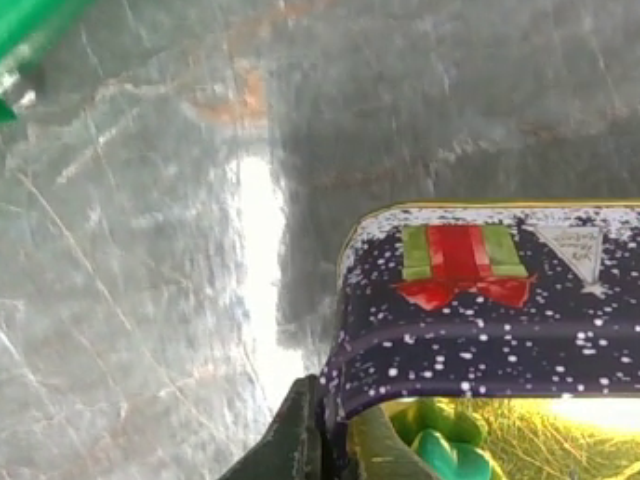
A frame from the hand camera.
Input: What's the distance from my viewpoint to the spot at pixel <41, 213>?
Output: 18.7 cm.
Input: Checking: how far is the spot at pixel <41, 213> from the spot at pixel <200, 147>?
Output: 4.4 cm.
Input: Estimate, in the real 3D scene, the distance from the spot at pixel <492, 108> to the spot at pixel <32, 177>.
Output: 11.4 cm.
Input: please estimate depth for the spot at pixel <544, 79>
Output: 17.4 cm.
Input: Distance of the spot at pixel <492, 108> from the lens?
Output: 17.6 cm.
Input: Please compare the spot at pixel <200, 147> and the spot at pixel <613, 346> and say which is nearer to the camera.
Output: The spot at pixel <613, 346>.
Input: Camera-to-spot at pixel <227, 86> range?
Output: 17.8 cm.
